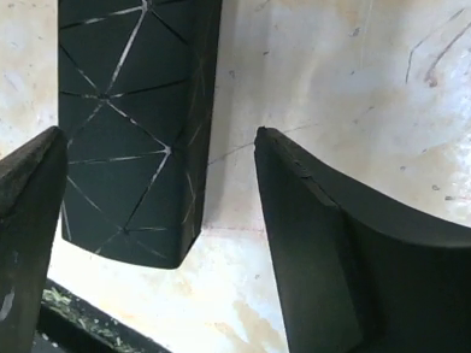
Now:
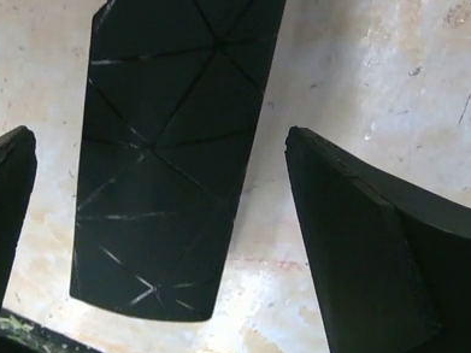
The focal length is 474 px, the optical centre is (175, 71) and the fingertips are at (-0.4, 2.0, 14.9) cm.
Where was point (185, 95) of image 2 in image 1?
[126, 50]
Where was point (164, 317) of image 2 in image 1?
[134, 260]
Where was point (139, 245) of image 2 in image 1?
[106, 187]
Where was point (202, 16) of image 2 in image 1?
out of view
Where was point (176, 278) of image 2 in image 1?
[139, 222]
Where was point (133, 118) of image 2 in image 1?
[90, 73]
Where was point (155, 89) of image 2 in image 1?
[103, 47]
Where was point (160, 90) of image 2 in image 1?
[107, 48]
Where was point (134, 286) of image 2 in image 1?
[106, 227]
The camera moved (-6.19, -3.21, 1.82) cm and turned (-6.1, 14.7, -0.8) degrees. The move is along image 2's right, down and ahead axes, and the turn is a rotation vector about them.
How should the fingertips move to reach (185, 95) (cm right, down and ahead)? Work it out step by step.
Match in image 1: (126, 50)
Lens distortion: small
With the camera's turn undone = (126, 50) rotated by (6.1, -14.7, 0.8) degrees = (-4, -6)
Disparity in x = -4 - 185 = -189 px
Pixels from centre = -4 - 175 = -179 px
Depth = (focal length * move right - pixels from centre * move ahead) / disparity = (474 * (-6.19) - (-179) * 1.82) / (-189) = (-2934.06 - (-325.78)) / (-189) = -2608.28 / (-189) = 13.8 cm
Right of the camera = (x - centre x) * depth / focal length = (185 - 175) * 13.8 / 474 = 0.3 cm
Down from the camera = (y - centre y) * depth / focal length = (95 - 71) * 13.8 / 474 = 0.7 cm
Offset = (right, down, depth) - fingertips = (0.3, 0.7, 13.8) - (-0.4, 2.0, 14.9) = (0.7, -1.3, -1.1) cm
Would the fingertips close on that exact spot? maybe
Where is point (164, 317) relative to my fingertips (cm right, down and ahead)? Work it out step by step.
Match in image 1: (134, 260)
Lens distortion: small
With the camera's turn undone = (134, 260) rotated by (6.1, -14.7, 0.8) degrees = (7, 211)
Disparity in x = 7 - 164 = -157 px
Pixels from centre = 7 - 175 = -168 px
Depth = (focal length * move right - pixels from centre * move ahead) / disparity = (474 * (-6.19) - (-168) * 1.82) / (-157) = (-2934.06 - (-305.76)) / (-157) = -2628.3 / (-157) = 16.7 cm
Right of the camera = (x - centre x) * depth / focal length = (164 - 175) * 16.7 / 474 = -0.4 cm
Down from the camera = (y - centre y) * depth / focal length = (317 - 71) * 16.7 / 474 = 8.7 cm
Offset = (right, down, depth) - fingertips = (-0.4, 8.7, 16.7) - (-0.4, 2.0, 14.9) = (0.0, 6.7, 1.8) cm
Would the fingertips close on that exact spot? no
